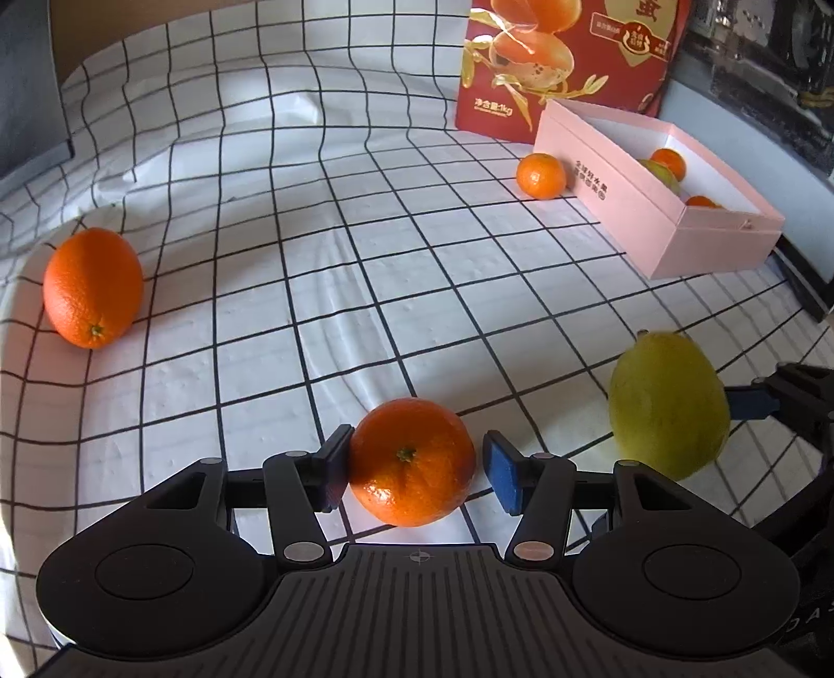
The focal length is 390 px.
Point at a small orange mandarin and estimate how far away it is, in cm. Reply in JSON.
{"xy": [540, 175], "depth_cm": 28.1}
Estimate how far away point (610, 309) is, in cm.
22.9
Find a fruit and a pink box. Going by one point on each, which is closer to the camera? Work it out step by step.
Fruit: at (412, 452), depth ≈ 12.1 cm
Pink box: at (670, 239), depth ≈ 21.8 cm
Depths: 12.1 < 21.8
Answer: fruit
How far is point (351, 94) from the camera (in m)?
0.313
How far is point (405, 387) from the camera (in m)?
0.186
